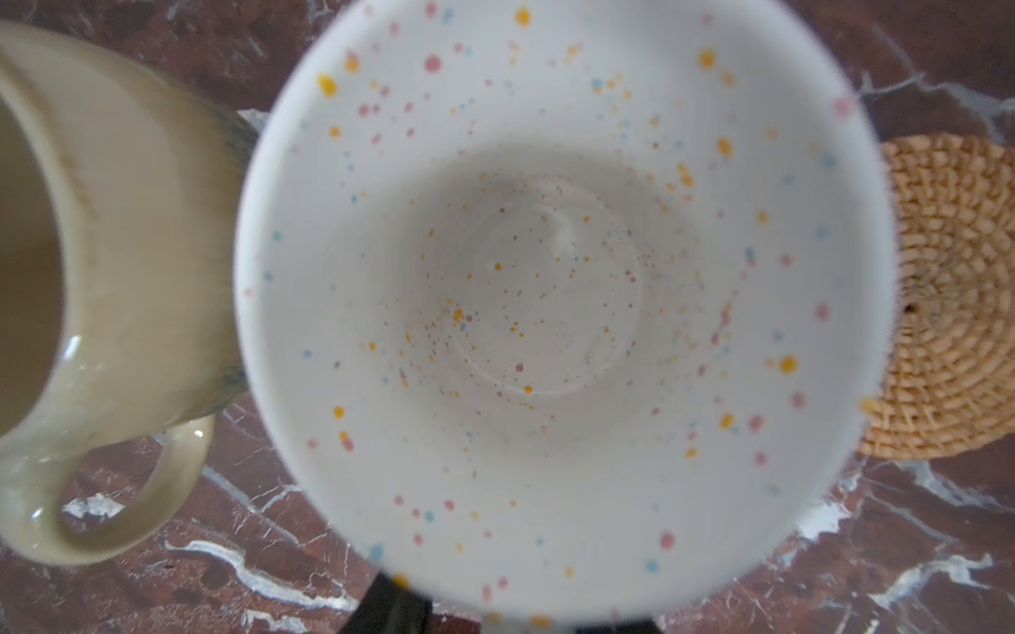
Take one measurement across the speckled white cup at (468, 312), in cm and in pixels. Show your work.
True size ≈ 8.8 cm
Edge pixels: (237, 312), (891, 312)
Size in pixels = 891 - 237 = 654 px
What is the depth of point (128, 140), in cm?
7.4
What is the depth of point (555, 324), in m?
0.134
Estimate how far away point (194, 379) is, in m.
0.090
